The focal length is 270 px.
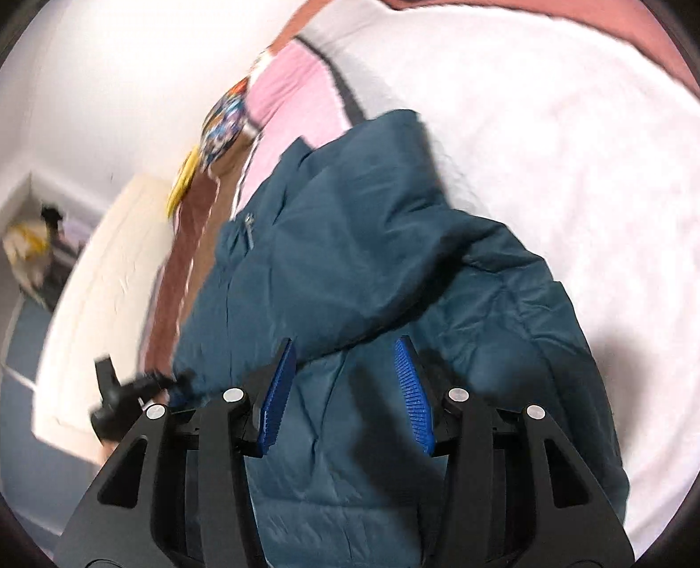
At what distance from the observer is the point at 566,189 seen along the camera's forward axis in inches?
4.54

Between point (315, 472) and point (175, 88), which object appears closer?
point (315, 472)

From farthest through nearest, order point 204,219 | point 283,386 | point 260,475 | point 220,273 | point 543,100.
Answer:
point 204,219 > point 220,273 > point 260,475 > point 543,100 > point 283,386

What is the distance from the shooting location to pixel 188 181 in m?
1.170

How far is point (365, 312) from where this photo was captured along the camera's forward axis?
0.158m

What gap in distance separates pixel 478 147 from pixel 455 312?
0.130 meters

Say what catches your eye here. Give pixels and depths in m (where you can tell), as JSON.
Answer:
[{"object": "jacket", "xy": [371, 270], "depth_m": 0.163}, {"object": "patterned pillow", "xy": [224, 124], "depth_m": 0.929}, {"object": "pink-and-white cover", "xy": [548, 150], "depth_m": 0.127}, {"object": "cream headboard", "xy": [104, 305]}]

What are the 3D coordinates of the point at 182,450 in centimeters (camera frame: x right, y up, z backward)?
(-5.2, -5.3, -6.1)

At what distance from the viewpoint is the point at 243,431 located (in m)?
0.066

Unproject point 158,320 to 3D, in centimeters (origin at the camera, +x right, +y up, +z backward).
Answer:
(-71.2, -14.0, -82.2)

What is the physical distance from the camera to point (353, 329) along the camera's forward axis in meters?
0.166

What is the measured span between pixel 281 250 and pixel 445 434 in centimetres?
21.5

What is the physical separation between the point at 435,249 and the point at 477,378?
69 mm

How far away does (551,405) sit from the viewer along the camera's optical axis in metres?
0.082

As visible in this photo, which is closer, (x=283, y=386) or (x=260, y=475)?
(x=283, y=386)

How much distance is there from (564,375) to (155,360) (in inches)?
40.32

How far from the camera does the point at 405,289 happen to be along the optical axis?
145 mm

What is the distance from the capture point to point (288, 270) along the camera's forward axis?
0.226 meters
